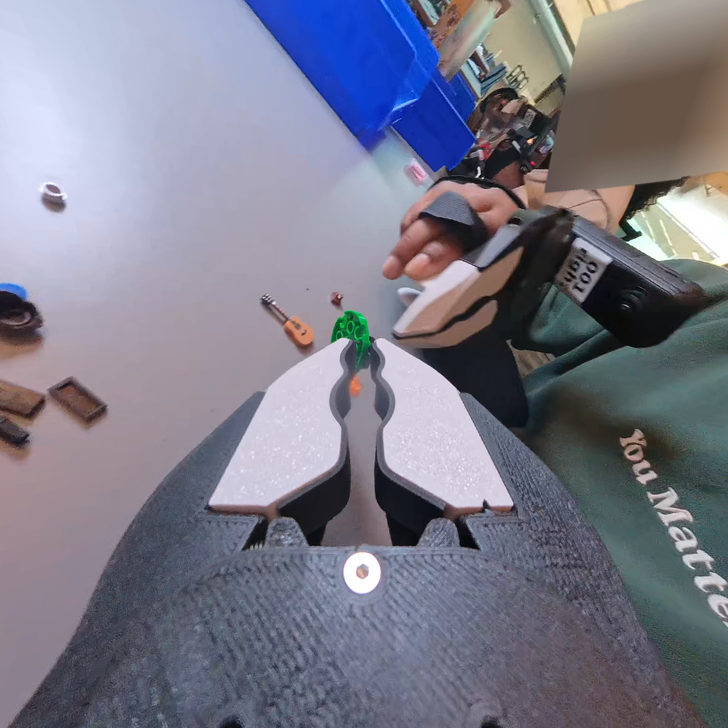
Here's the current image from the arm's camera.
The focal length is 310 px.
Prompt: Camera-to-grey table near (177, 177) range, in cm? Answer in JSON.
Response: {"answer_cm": 18.1}

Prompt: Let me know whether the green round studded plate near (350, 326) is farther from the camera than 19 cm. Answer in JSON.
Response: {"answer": false}

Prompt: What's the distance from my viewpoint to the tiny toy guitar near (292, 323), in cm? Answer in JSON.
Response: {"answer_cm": 18.9}

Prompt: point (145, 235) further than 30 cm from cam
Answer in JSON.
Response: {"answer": false}

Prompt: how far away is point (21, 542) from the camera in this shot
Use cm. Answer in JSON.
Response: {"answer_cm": 9.1}

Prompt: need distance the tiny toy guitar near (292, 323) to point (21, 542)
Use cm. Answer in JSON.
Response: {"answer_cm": 13.8}

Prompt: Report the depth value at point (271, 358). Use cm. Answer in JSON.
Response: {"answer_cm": 17.4}

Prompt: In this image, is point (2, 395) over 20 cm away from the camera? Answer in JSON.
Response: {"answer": false}

